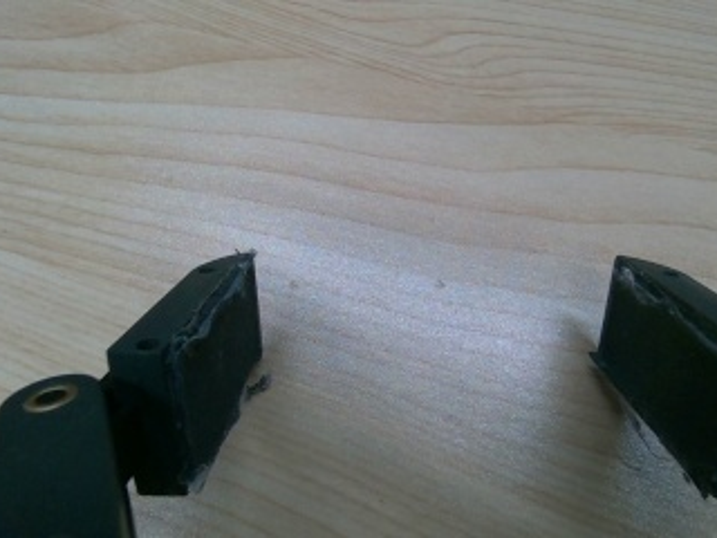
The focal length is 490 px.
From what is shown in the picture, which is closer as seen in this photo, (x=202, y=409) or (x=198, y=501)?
(x=202, y=409)

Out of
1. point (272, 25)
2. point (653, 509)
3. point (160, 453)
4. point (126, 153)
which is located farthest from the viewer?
point (272, 25)

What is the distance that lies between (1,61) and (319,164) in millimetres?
106

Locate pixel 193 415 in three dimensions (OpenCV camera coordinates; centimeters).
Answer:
(-2.2, 2.0, 6.8)

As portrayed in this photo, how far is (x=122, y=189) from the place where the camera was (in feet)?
0.418

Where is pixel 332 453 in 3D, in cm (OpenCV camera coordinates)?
(-0.5, 3.6, 9.6)

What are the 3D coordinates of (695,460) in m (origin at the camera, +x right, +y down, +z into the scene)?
(0.048, 0.027, 0.065)

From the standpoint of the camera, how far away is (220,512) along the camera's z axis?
9.3cm

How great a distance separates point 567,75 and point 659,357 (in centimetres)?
9.8

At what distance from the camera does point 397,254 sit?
114mm

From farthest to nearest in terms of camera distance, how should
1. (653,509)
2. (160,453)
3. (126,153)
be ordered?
(126,153) → (653,509) → (160,453)

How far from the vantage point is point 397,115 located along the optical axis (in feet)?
0.441

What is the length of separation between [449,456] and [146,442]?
0.055 meters

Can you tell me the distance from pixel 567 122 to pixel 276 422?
10.8 centimetres

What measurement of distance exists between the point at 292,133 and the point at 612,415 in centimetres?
10.3

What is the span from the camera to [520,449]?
0.093 meters

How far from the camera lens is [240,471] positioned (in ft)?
0.313

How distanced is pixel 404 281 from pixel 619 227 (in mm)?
55

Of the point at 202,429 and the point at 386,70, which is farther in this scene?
the point at 386,70

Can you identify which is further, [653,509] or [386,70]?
[386,70]

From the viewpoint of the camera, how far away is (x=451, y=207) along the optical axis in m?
0.119

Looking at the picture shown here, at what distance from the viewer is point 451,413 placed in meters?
0.097

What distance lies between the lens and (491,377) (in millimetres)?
100
